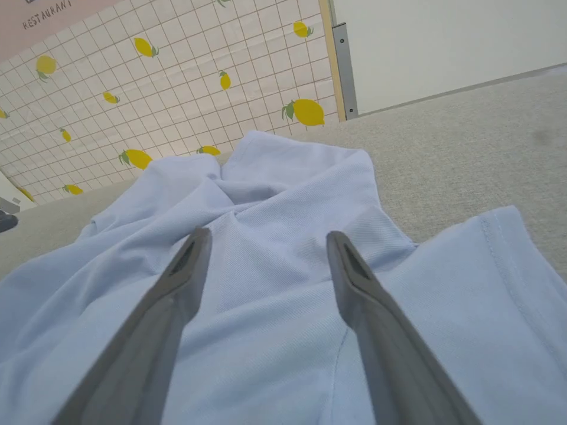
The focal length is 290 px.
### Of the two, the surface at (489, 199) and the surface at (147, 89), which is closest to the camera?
surface at (489, 199)

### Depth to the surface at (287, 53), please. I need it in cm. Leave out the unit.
76.1

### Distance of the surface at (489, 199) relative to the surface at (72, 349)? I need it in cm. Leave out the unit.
29.0

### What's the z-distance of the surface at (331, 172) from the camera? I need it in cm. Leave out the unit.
23.4

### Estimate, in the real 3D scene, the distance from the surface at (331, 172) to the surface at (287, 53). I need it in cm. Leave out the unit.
65.4

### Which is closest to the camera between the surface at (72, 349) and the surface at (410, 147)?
surface at (72, 349)

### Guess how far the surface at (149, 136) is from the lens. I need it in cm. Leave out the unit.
91.9

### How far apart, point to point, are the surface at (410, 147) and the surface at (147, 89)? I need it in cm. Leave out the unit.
81.4

